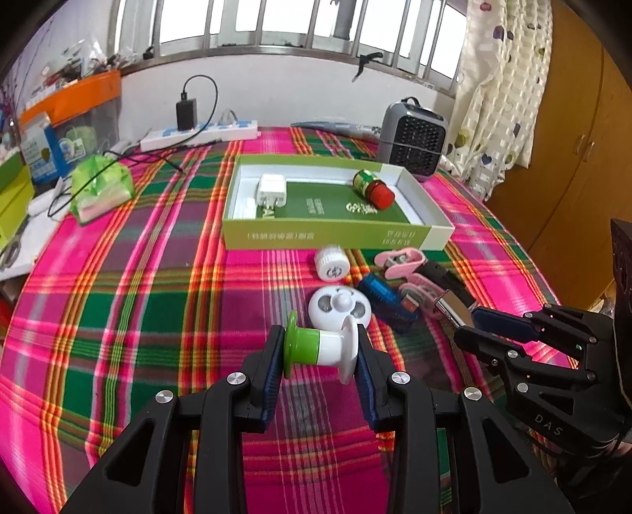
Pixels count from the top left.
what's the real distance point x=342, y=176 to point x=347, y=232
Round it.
15 centimeters
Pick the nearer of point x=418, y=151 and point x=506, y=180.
Point x=418, y=151
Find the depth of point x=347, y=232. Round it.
22 centimeters
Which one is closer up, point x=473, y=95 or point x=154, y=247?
Point x=154, y=247
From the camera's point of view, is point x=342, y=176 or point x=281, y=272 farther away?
Point x=342, y=176
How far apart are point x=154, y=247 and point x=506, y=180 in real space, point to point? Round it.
125 centimeters
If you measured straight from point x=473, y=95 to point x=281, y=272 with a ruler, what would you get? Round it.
76 centimeters
